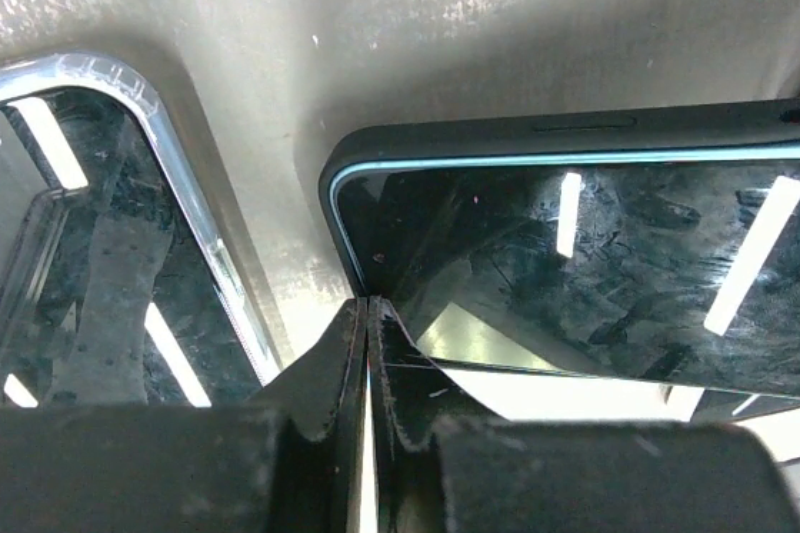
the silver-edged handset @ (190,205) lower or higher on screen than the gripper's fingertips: higher
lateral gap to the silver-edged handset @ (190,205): 3.8 cm left
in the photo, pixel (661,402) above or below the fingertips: below
